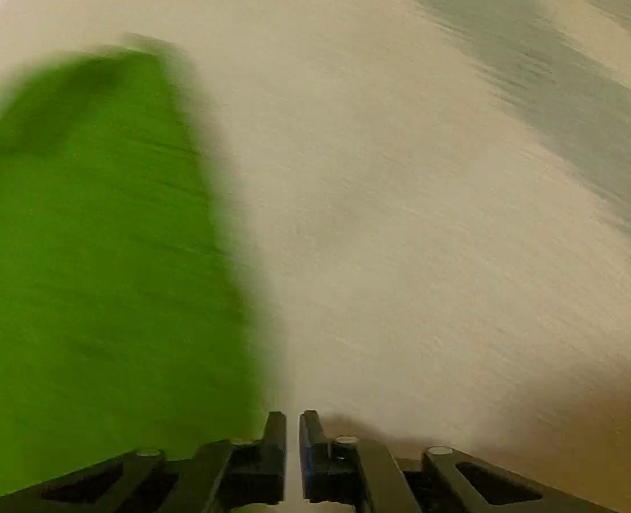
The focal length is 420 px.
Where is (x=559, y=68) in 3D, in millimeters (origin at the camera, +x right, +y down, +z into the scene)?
(113, -91, 160)

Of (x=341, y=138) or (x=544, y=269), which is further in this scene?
(x=341, y=138)

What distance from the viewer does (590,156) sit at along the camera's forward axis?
146 millimetres

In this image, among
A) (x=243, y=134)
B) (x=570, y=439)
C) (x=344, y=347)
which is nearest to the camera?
(x=570, y=439)

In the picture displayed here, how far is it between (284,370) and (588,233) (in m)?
0.13

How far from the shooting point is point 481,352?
14.3 cm

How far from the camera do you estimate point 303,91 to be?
206 mm

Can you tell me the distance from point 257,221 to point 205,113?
82 mm

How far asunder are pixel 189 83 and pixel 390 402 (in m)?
0.21

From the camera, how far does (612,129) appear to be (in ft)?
0.47

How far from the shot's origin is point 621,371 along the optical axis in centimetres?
12.1

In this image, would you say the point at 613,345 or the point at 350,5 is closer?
the point at 613,345

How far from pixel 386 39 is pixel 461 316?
0.475ft

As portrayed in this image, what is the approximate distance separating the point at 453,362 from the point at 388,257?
0.05m

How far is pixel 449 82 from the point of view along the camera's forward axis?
0.18m

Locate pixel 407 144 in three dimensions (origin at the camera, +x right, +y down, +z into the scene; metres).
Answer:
(0.040, -0.050, 0.178)

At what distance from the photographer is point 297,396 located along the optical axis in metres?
0.16

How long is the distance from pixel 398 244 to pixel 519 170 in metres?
0.06

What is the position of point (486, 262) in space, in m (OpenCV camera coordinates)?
(0.065, 0.001, 0.152)

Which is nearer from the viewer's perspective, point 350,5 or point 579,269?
point 579,269

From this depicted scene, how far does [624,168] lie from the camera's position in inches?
5.47

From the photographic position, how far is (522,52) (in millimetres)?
169

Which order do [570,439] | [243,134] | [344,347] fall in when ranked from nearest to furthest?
[570,439] → [344,347] → [243,134]
